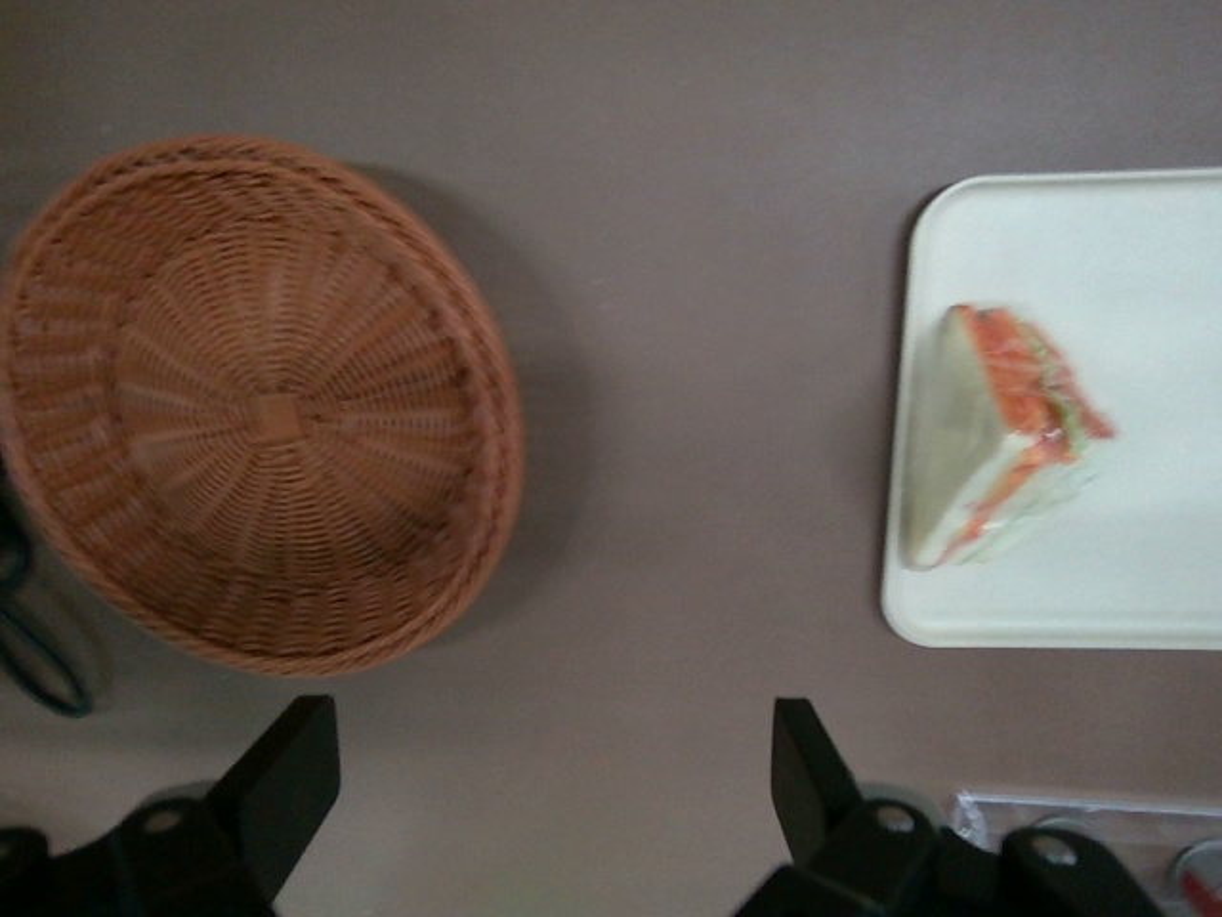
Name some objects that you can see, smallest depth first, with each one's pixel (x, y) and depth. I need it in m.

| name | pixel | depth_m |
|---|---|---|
| wrapped sandwich | [1005, 432] | 0.320 |
| white rectangular tray | [1123, 270] | 0.385 |
| brown wicker basket | [256, 404] | 0.434 |
| clear plastic container | [1175, 853] | 0.481 |

